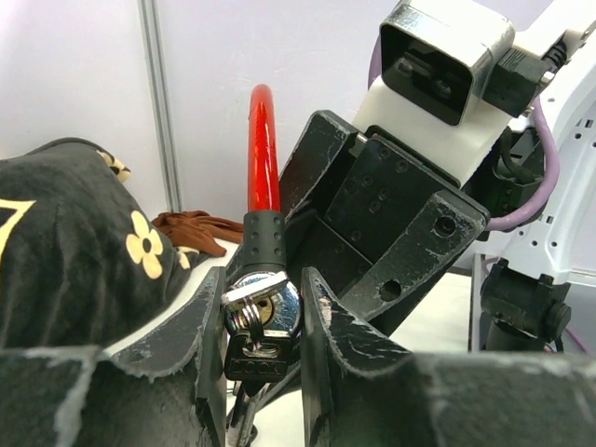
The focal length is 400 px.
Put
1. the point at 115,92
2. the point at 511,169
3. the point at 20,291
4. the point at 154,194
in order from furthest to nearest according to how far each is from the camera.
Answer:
the point at 154,194, the point at 115,92, the point at 20,291, the point at 511,169

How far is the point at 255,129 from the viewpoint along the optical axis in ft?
0.59

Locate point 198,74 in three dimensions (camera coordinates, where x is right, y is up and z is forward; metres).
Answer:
(-0.223, 0.332, 0.886)

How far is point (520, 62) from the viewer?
0.14m

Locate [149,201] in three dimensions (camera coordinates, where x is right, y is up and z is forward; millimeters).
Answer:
(-368, 54, 970)

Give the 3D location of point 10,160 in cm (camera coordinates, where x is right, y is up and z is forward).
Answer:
(-40.4, 8.8, 53.7)

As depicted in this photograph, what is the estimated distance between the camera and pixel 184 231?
31.42 inches

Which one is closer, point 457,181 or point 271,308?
point 271,308

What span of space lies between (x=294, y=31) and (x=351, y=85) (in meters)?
0.15

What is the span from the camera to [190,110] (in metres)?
0.93

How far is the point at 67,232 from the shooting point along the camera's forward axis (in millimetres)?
514

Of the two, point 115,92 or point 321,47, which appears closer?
point 321,47

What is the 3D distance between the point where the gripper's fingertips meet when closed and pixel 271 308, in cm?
3.0

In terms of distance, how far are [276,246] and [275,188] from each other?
29mm

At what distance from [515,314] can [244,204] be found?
64.9 centimetres

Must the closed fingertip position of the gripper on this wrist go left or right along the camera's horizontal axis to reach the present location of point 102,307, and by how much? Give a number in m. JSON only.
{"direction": "left", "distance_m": 0.263}

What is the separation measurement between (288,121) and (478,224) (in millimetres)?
740

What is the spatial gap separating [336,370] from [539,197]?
0.27m

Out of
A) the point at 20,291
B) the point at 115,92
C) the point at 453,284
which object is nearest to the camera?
the point at 20,291

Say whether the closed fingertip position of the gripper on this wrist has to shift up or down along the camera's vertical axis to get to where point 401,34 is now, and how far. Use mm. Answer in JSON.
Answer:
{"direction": "up", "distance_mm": 87}

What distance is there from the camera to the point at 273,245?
141 millimetres

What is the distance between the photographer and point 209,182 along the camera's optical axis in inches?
39.06

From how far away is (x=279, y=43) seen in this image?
0.80 meters

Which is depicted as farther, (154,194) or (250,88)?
(154,194)

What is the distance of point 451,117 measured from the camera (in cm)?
16.6

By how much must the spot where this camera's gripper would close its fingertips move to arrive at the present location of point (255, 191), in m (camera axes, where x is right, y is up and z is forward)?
(-0.005, 0.032, 0.008)

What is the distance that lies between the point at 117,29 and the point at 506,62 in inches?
34.37
